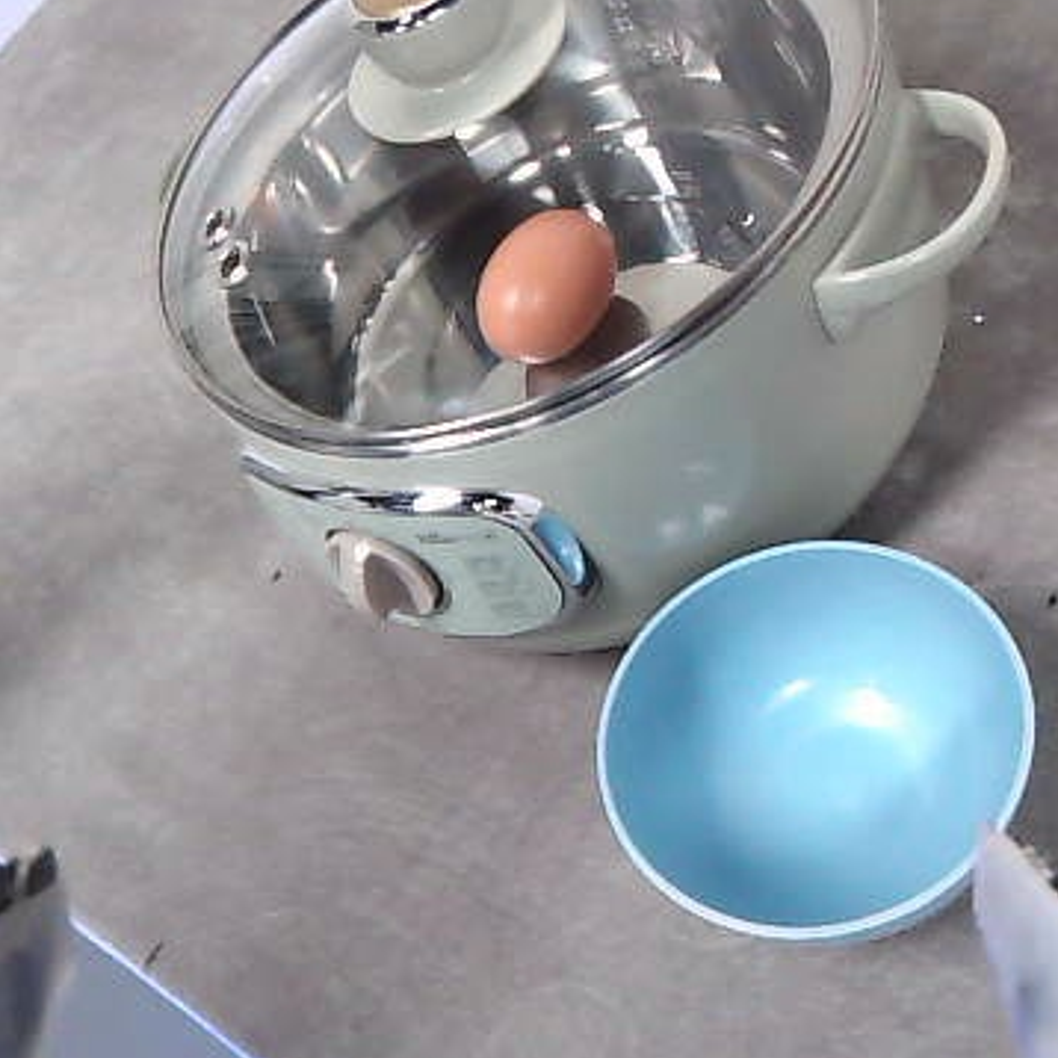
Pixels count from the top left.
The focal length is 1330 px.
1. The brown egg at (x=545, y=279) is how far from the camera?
44.6cm
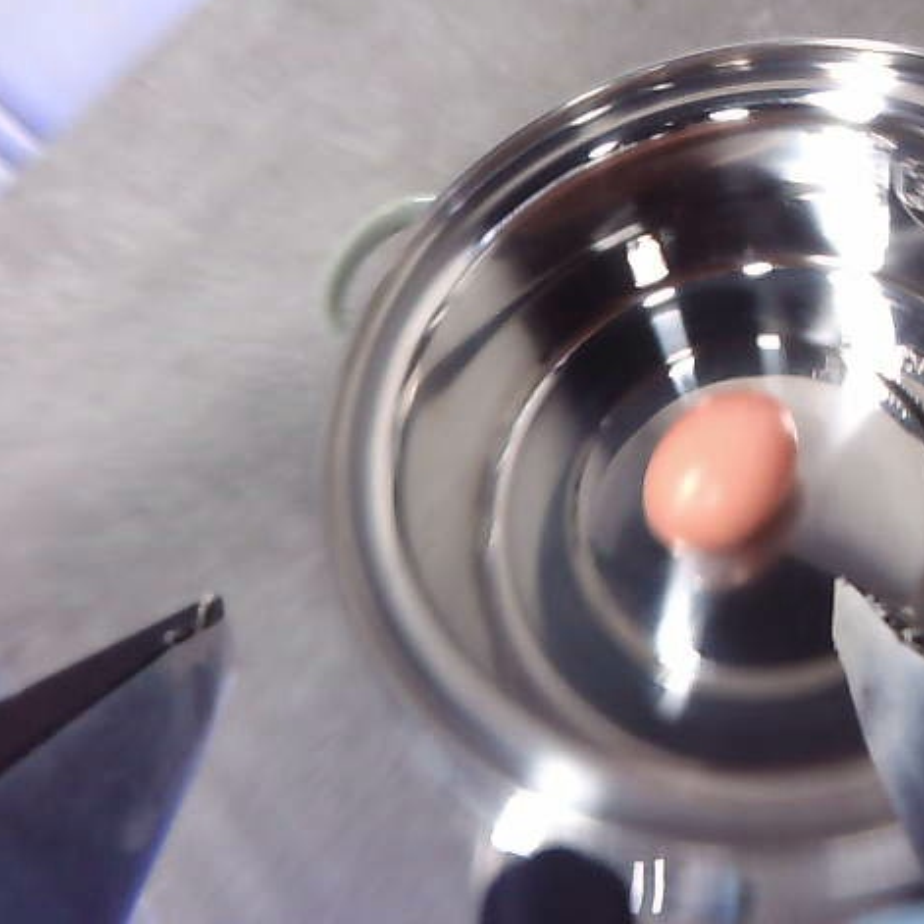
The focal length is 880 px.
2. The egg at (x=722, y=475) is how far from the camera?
27.4cm
